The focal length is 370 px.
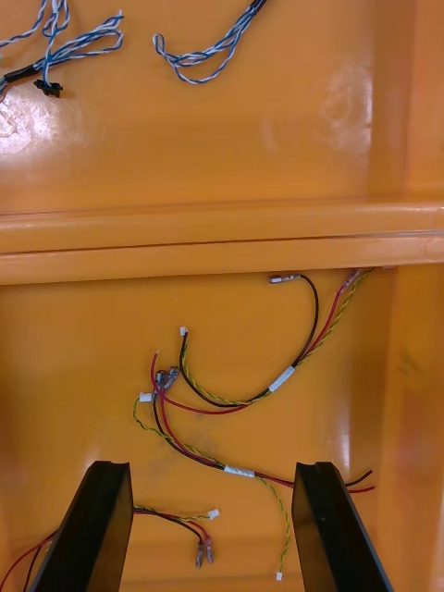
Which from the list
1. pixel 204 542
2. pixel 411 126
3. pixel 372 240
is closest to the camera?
pixel 372 240

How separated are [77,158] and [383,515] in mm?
348

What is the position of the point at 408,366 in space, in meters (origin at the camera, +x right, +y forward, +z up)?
(0.130, 0.242, -0.048)

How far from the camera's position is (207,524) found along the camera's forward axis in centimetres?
29.2

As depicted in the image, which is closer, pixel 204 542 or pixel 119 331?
pixel 119 331

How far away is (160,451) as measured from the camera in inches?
10.86

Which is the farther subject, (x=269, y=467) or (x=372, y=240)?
(x=269, y=467)

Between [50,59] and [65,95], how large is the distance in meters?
0.020

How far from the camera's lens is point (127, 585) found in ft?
0.989

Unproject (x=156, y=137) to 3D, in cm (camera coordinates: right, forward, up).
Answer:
(-3.5, 22.5, 9.8)

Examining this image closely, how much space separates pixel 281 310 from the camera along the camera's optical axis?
254mm

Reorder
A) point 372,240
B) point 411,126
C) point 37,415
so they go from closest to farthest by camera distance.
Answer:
point 372,240
point 411,126
point 37,415

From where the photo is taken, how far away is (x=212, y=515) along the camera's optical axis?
0.290 metres

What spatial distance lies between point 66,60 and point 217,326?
18.9 centimetres

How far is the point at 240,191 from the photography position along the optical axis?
0.766ft

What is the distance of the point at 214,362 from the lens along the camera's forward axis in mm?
261

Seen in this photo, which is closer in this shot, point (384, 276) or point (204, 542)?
point (384, 276)

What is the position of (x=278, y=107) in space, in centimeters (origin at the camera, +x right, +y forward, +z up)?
(4.0, 22.3, 11.6)

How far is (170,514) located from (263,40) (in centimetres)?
34.1

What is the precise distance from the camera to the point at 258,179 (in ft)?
0.762

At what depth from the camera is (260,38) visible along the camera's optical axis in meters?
0.214

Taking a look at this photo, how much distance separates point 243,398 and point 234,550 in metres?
0.139

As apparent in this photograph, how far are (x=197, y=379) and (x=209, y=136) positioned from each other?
6.46 inches
